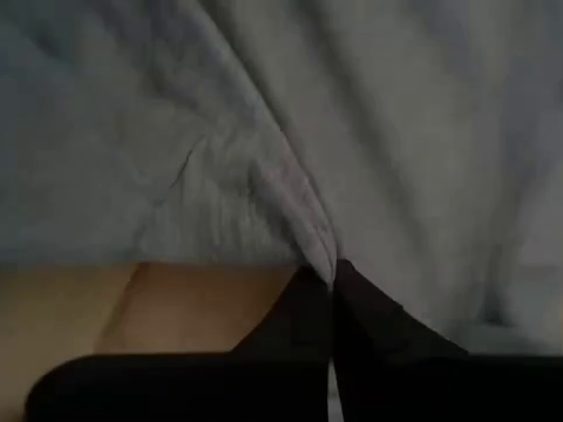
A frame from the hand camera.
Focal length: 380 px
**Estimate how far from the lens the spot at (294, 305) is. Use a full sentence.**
The camera sees the spot at (294, 305) at a depth of 76 mm.

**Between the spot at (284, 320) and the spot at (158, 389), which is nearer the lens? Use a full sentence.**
Between the spot at (158, 389) and the spot at (284, 320), the lens is nearest to the spot at (158, 389).

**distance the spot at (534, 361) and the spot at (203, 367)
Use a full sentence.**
The distance from the spot at (534, 361) to the spot at (203, 367) is 31 mm.

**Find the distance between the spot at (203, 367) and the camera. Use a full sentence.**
The distance between the lens and the spot at (203, 367) is 35 mm.

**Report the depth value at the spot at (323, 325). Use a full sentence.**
The camera is separated from the spot at (323, 325) by 68 mm.

